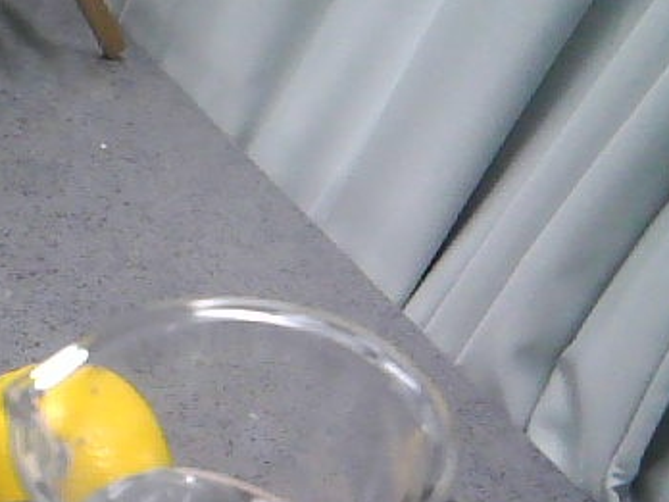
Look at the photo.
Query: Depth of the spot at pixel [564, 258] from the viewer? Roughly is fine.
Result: Maybe 23 inches.
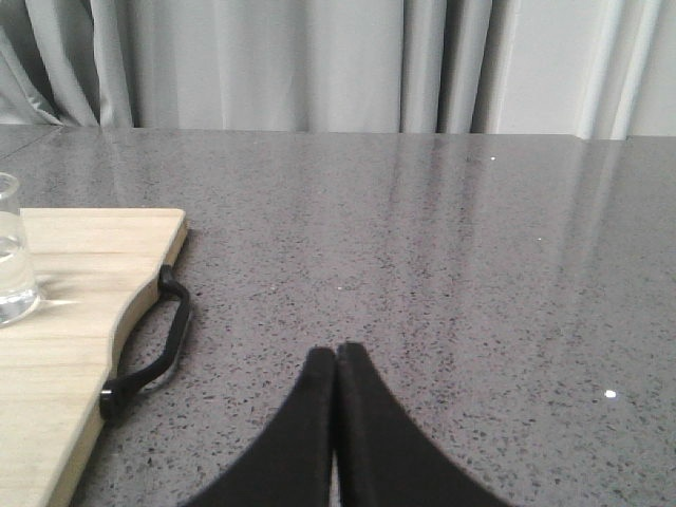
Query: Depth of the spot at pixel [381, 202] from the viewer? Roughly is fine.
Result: Maybe 18 inches.
